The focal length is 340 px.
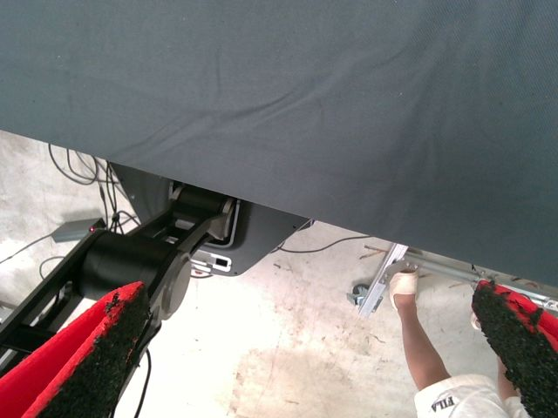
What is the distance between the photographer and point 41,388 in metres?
0.063

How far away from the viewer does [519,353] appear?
76 mm

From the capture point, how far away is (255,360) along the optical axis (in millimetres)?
1512

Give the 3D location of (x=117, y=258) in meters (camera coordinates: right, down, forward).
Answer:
(-0.275, 0.090, 0.548)

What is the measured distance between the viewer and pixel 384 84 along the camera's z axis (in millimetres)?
230

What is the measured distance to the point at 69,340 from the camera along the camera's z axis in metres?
0.071

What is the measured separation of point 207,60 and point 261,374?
1580 millimetres

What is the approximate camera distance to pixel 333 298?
4.455 feet

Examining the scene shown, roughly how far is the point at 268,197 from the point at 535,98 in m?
0.202

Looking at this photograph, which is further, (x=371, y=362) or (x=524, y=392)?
(x=371, y=362)

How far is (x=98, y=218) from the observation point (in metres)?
1.346

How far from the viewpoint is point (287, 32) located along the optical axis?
0.731ft

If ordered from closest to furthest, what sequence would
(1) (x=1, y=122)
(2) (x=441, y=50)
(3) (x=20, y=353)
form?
1. (2) (x=441, y=50)
2. (1) (x=1, y=122)
3. (3) (x=20, y=353)

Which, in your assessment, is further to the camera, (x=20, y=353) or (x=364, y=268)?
(x=364, y=268)

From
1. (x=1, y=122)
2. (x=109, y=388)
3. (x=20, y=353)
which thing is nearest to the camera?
(x=109, y=388)

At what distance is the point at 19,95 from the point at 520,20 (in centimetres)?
36.1

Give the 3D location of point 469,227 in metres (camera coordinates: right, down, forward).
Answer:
(0.151, 0.020, 0.272)

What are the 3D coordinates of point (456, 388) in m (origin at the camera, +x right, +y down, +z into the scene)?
(0.446, 0.480, 0.859)

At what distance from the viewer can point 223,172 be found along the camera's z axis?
0.906ft

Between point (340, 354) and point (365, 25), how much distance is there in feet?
4.877

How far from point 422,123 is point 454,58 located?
0.045 meters

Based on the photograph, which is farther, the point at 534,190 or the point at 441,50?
the point at 534,190

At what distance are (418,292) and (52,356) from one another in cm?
139.1
